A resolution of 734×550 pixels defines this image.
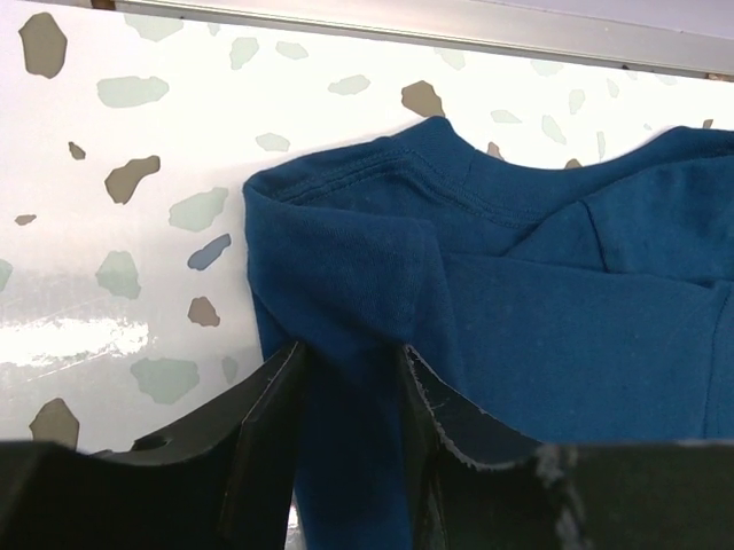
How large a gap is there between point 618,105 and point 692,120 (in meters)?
0.046

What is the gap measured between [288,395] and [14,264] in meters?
0.092

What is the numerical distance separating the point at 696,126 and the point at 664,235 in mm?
64

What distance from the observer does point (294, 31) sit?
0.161m

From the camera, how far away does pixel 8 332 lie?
129mm

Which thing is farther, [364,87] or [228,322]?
[364,87]

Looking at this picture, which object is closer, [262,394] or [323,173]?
[262,394]

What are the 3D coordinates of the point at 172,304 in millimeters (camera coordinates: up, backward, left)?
(-8, -142, 65)

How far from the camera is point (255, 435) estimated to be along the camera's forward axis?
0.083 meters

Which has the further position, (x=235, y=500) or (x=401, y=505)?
(x=401, y=505)

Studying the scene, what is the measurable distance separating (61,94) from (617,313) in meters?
0.223

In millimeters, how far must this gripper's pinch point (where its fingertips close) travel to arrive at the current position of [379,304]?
19

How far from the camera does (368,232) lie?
15.0cm

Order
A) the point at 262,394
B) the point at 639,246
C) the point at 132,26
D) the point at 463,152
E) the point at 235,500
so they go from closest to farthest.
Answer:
the point at 235,500, the point at 262,394, the point at 132,26, the point at 463,152, the point at 639,246

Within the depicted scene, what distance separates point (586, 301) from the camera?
0.188 m

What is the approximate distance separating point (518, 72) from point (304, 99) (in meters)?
0.094

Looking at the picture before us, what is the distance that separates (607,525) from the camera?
3.0 centimetres

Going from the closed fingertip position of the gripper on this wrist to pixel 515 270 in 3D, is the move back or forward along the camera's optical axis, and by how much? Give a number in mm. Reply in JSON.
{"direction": "forward", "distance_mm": 30}

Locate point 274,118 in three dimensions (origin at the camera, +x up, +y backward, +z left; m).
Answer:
(0.056, -0.157, 0.035)

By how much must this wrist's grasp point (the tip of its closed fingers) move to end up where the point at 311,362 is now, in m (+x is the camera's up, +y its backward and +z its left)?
(-0.004, -0.005, 0.013)

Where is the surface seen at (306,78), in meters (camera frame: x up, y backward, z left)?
(0.073, -0.161, 0.025)

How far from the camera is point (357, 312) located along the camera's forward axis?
153mm

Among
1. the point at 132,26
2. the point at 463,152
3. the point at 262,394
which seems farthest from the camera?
the point at 463,152

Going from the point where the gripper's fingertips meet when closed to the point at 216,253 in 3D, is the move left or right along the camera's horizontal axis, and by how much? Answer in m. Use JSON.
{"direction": "left", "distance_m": 0.044}

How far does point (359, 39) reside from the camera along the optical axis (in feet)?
0.551

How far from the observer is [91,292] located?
0.136 meters

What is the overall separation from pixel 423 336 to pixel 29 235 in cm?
12.9
